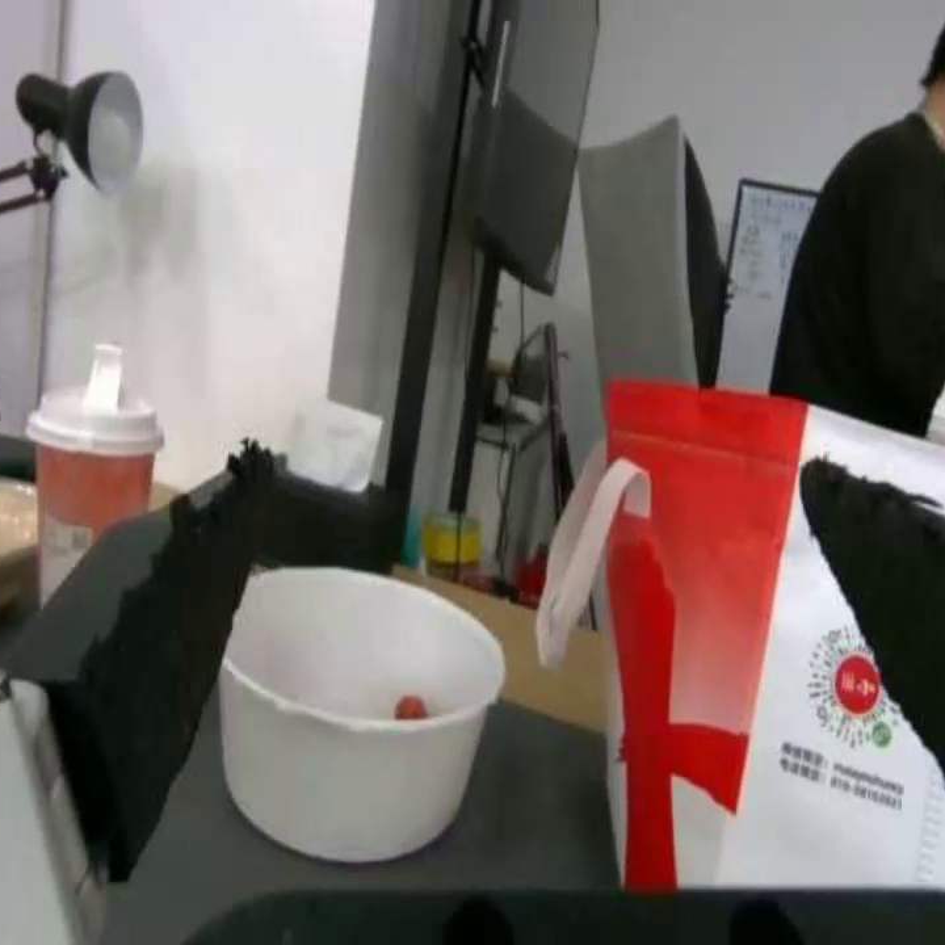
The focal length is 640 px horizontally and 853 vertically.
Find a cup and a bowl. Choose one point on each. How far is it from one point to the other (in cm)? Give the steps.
Cup: pixel (97, 435), depth ≈ 44.8 cm
Bowl: pixel (341, 782), depth ≈ 40.5 cm
Offset across the image ≈ 24.9 cm
Depth offset = 44.8 - 40.5 = 4.3 cm
Distance = √(offset across the image² + depth offset²) = √(24.9² + 4.3²) = 25.3 cm
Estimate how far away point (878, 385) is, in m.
1.108
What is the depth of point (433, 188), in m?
1.055
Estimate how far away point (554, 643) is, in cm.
41.2
